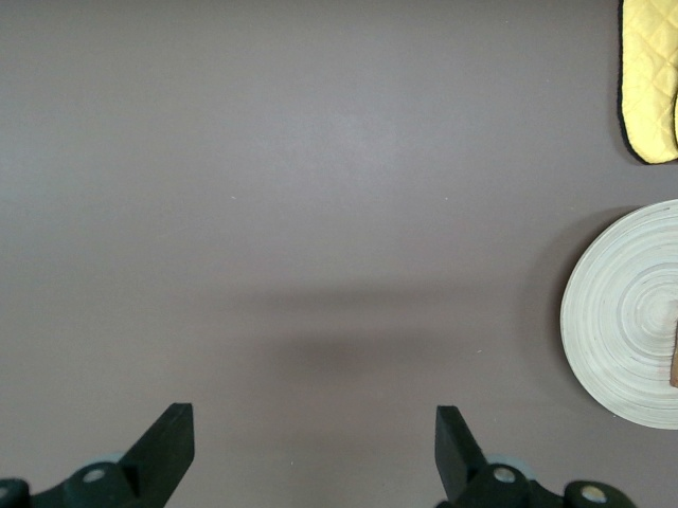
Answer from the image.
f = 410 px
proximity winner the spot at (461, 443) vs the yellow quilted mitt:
The spot at (461, 443).
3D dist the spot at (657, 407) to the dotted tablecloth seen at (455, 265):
Dotted tablecloth not visible.
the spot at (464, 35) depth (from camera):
19.9 inches.
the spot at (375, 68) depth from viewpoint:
20.3 inches.
